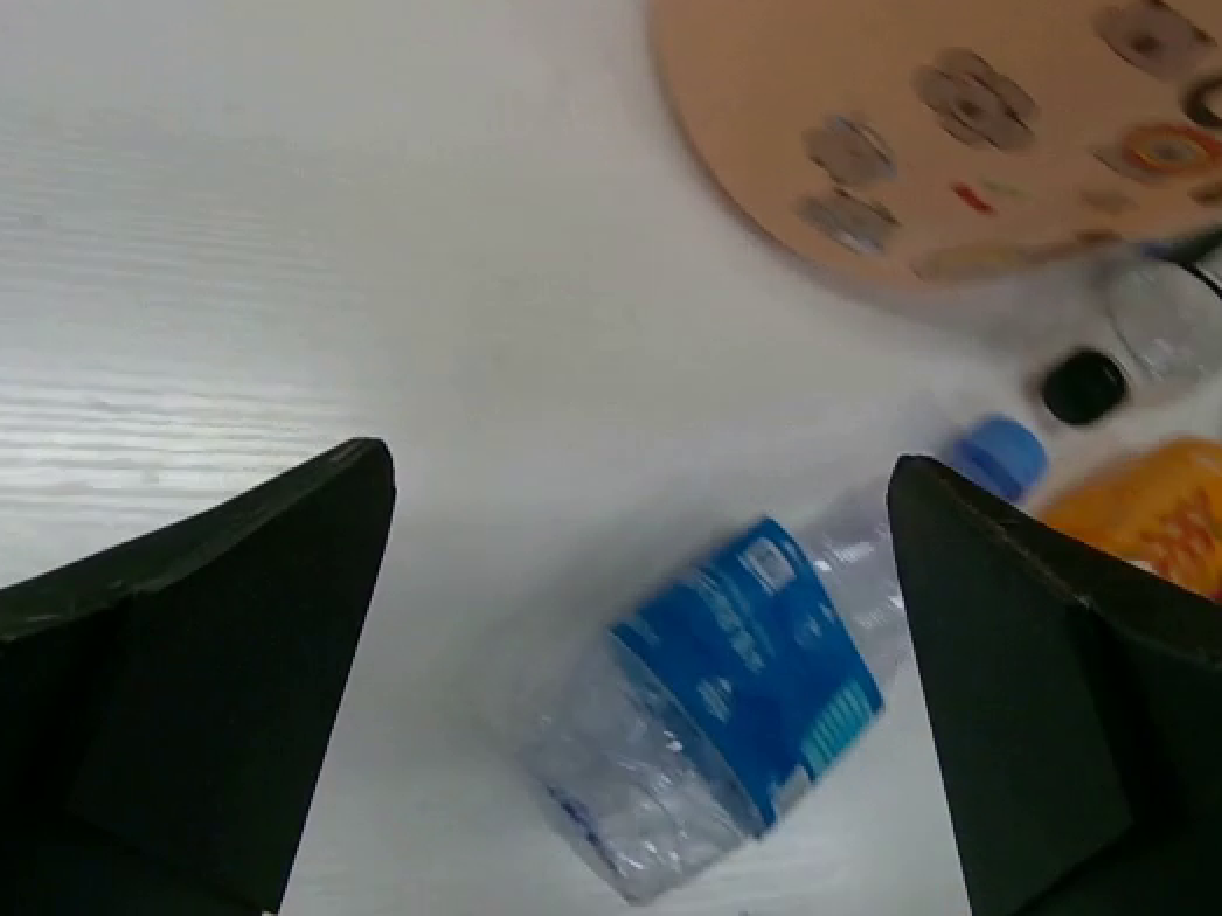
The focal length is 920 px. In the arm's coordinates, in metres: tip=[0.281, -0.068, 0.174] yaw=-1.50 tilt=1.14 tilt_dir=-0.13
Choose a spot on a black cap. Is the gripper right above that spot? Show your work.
Black cap: at (1085, 384)
Spot straight below the gripper: (452, 512)
Error right in the image: about 0.238 m
Error up in the image: about 0.055 m
Image right, in the arm's axes = (cos(yaw), sin(yaw)) = (cos(-1.50), sin(-1.50)) = (0.071, -0.997)
Image up, in the arm's axes = (-sin(yaw), cos(yaw)) = (0.997, 0.071)
Move = error right * image right + error up * image up = 0.238 * (0.071, -0.997) + 0.055 * (0.997, 0.071) = (0.072, -0.233) m
Goal = tip + move = (0.281, -0.068) + (0.072, -0.233) = (0.353, -0.301) m
Distance to move = sqrt(0.072^2 + (-0.233)^2) = 0.244 m
Lined up (within 0.02 m)? 0.244 >= 0.02, so no
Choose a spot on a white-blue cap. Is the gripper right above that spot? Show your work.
White-blue cap: at (1003, 459)
Spot straight below the gripper: (452, 512)
Error right in the image: about 0.194 m
Error up in the image: about 0.023 m
Image right, in the arm's axes = (cos(yaw), sin(yaw)) = (cos(-1.50), sin(-1.50)) = (0.071, -0.997)
Image up, in the arm's axes = (-sin(yaw), cos(yaw)) = (0.997, 0.071)
Move = error right * image right + error up * image up = 0.194 * (0.071, -0.997) + 0.023 * (0.997, 0.071) = (0.037, -0.192) m
Goal = tip + move = (0.281, -0.068) + (0.037, -0.192) = (0.318, -0.260) m
Distance to move = sqrt(0.037^2 + (-0.192)^2) = 0.196 m
Lined up (within 0.02 m)? 0.196 >= 0.02, so no
